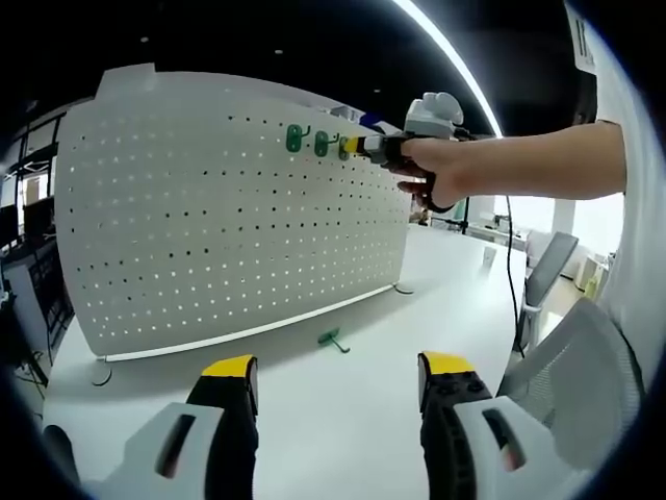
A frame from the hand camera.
Prompt: closer one? the white table at (344, 418) / the white pegboard at (208, 229)
Tell me briefly.
Response: I'd say the white table.

Prompt: Tell me: point (329, 328) or point (261, 428), which is nearer the camera? Tell me briefly.
Response: Looks like point (261, 428).

Prompt: Now determine: the loose green hook at (331, 339) or point (398, 422), which is farther from the camera? Tell me briefly.
Response: the loose green hook at (331, 339)

